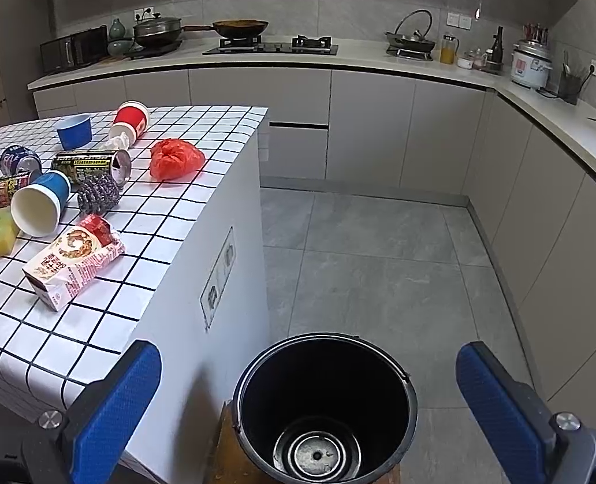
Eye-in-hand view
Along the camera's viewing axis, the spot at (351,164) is 6.5 ft out.
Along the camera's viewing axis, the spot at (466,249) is 5.7 ft out.
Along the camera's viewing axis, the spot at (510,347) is 4.1 ft out.
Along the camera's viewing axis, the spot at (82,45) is 6.0 ft out.
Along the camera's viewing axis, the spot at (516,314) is 4.3 ft out.
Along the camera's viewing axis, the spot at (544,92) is 5.0 ft out.
